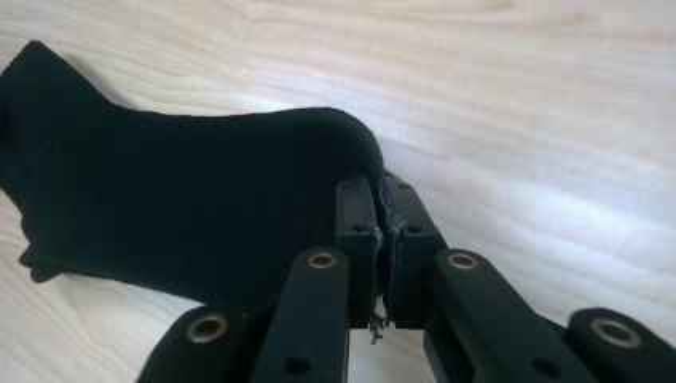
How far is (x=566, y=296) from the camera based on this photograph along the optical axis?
0.439 ft

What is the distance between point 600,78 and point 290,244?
0.163 metres

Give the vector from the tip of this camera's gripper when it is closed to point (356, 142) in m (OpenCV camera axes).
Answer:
(0.000, -0.031, 0.047)

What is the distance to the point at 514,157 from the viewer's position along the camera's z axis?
0.156 m

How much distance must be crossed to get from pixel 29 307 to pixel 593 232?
0.263 m

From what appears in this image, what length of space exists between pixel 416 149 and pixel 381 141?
17mm

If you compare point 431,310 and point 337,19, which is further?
point 337,19

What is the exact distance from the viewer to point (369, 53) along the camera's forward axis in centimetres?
18.8

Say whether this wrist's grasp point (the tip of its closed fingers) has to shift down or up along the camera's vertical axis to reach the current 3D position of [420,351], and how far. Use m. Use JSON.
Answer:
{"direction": "down", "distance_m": 0.054}

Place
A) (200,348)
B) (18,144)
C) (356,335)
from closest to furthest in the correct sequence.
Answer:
(200,348) < (356,335) < (18,144)

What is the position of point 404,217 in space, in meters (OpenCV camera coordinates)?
(0.016, 0.006, 0.083)

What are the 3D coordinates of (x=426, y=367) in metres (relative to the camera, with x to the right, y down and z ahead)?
(0.035, 0.068, 0.133)

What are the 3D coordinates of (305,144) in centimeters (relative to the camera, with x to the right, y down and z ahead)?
(-1.5, -2.3, 16.7)

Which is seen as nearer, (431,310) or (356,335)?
(431,310)

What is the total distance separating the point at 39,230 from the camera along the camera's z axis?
0.175 meters

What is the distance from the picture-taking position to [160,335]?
0.509 feet

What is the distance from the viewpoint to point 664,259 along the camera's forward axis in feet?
0.435

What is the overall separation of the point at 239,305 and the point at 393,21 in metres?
0.167

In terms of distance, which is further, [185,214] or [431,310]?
[185,214]

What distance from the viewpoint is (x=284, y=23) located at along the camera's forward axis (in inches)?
8.09

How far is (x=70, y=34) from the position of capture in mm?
236

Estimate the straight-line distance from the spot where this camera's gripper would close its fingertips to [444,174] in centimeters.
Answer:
6.3

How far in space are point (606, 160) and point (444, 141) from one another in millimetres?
69

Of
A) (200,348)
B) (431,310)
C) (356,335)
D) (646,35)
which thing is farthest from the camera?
(646,35)

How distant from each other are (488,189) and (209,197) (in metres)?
0.131

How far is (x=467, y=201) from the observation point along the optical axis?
0.152 metres

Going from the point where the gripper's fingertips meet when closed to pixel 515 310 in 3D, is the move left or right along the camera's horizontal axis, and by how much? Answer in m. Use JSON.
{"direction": "right", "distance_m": 0.021}
